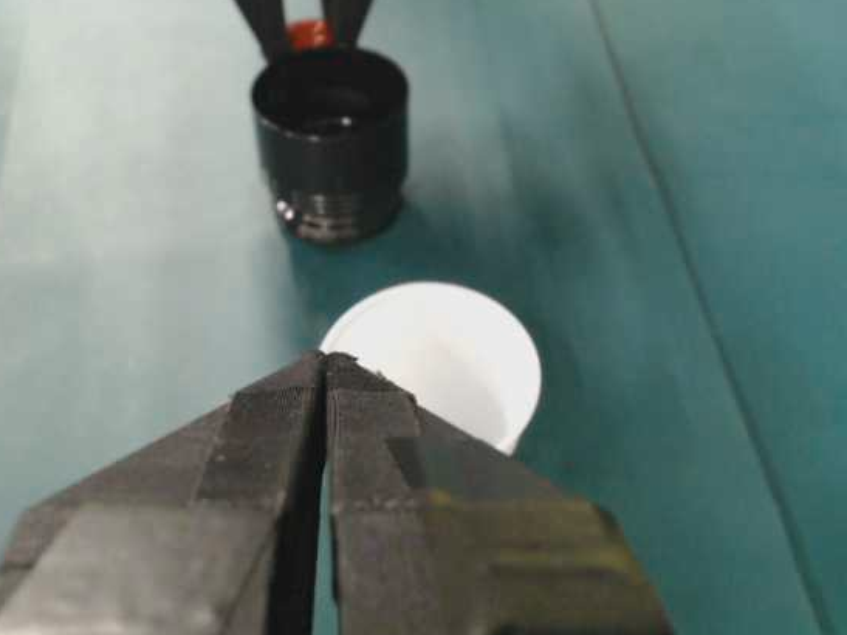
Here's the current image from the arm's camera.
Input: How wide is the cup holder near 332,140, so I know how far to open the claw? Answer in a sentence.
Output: The real-world width of the cup holder near 332,140 is close to 62 mm.
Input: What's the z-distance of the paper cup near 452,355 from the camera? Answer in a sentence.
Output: The paper cup near 452,355 sits 366 mm from the camera.
